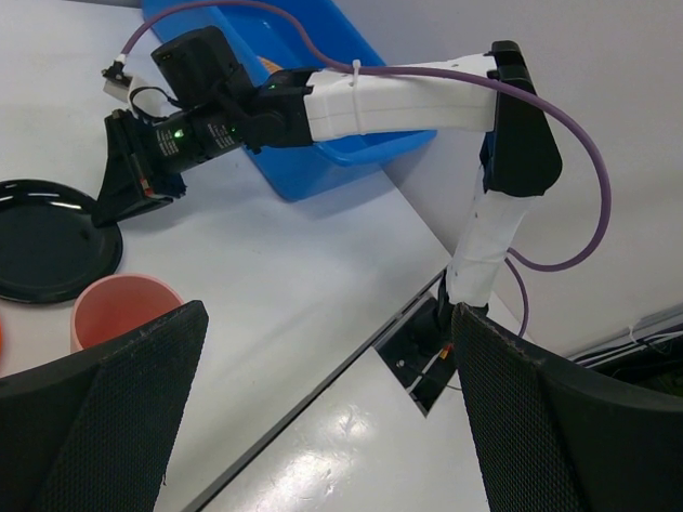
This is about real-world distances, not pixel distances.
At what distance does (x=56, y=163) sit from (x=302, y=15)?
633 millimetres

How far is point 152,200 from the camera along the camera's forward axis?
45.0 cm

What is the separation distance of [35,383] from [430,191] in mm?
885

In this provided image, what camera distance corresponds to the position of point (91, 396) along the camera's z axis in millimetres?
81

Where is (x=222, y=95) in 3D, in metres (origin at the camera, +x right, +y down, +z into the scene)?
(-0.115, -0.154, 0.410)

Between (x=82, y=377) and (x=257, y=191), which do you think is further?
(x=257, y=191)

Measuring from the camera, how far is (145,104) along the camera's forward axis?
46.5 cm

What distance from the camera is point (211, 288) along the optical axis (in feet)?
1.744

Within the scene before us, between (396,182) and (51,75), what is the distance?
25.28 inches

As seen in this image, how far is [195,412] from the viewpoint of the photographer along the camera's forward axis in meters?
0.442

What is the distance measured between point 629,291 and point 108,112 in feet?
2.965

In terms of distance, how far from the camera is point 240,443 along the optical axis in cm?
45.2

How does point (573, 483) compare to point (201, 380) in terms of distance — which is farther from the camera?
point (201, 380)

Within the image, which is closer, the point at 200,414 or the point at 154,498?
the point at 154,498

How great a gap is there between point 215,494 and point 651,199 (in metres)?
0.774

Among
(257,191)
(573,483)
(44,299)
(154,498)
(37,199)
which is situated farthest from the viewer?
(257,191)

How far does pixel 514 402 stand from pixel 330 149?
20.57 inches

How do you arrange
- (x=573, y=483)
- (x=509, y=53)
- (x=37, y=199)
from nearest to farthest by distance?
(x=573, y=483) → (x=509, y=53) → (x=37, y=199)

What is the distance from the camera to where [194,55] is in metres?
0.396

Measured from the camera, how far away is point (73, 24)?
0.633m

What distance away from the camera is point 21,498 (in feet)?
0.223

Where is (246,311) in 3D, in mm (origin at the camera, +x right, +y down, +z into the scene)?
(-121, 71, 543)

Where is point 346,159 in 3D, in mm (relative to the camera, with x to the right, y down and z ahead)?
(8, -132, 586)
